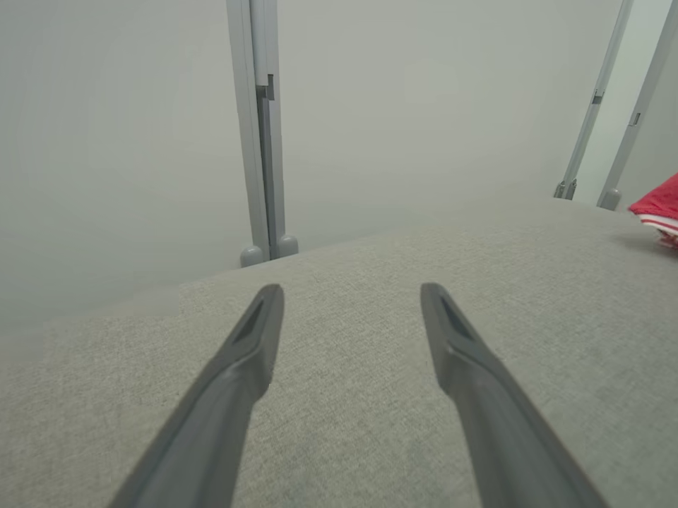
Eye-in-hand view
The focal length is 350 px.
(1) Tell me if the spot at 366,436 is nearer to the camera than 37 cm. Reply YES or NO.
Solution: YES
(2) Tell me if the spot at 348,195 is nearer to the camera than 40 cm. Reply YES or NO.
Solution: NO
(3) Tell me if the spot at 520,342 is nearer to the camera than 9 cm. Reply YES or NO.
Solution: NO
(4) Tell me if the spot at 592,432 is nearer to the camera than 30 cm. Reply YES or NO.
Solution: YES
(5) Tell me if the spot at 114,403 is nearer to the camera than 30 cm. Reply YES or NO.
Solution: YES
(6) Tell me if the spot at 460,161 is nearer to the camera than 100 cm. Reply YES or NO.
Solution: YES
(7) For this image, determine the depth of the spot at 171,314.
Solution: 24.5 cm
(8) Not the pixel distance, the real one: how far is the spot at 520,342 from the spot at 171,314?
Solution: 23.4 cm
